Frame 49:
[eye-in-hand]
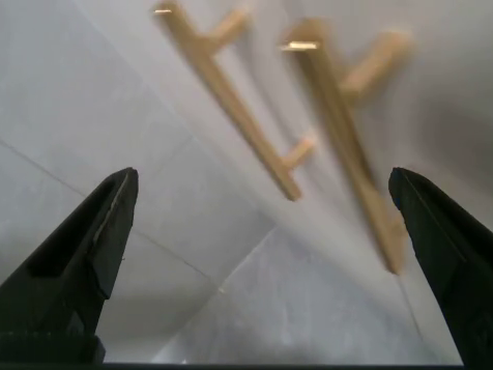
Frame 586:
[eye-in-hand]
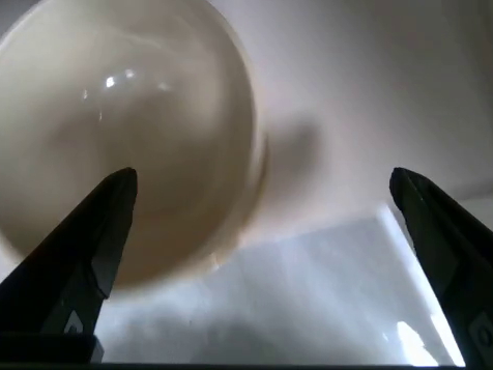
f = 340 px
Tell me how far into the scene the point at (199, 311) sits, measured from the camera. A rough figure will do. 24 inches
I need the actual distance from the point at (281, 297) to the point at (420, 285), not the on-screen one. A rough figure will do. 9 inches
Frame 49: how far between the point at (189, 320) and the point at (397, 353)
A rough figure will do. 20 inches
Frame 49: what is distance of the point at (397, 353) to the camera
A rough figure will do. 24 inches
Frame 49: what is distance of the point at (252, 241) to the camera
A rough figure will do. 34 inches
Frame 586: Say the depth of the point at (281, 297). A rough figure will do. 23 inches
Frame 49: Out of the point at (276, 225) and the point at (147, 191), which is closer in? The point at (147, 191)
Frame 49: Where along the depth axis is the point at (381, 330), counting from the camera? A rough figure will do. 25 inches
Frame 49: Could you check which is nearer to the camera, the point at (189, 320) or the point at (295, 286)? The point at (295, 286)
